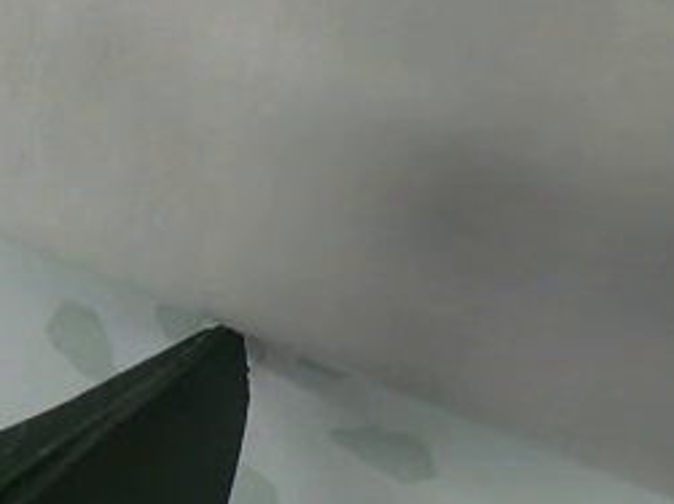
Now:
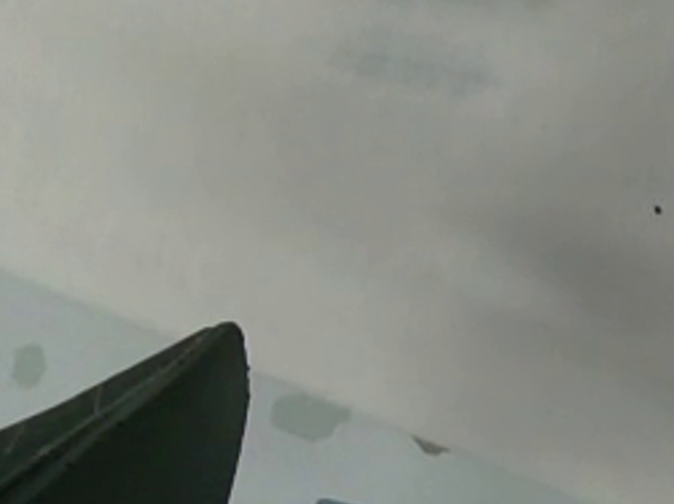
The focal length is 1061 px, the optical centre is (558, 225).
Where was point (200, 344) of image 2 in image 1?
on the gripper
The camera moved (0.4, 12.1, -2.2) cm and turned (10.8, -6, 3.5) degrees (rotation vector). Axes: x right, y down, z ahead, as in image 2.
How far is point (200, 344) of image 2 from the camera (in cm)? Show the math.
In image 1: it moves with the camera, so can't triangulate
Depth by eye ≈ 13.4 cm
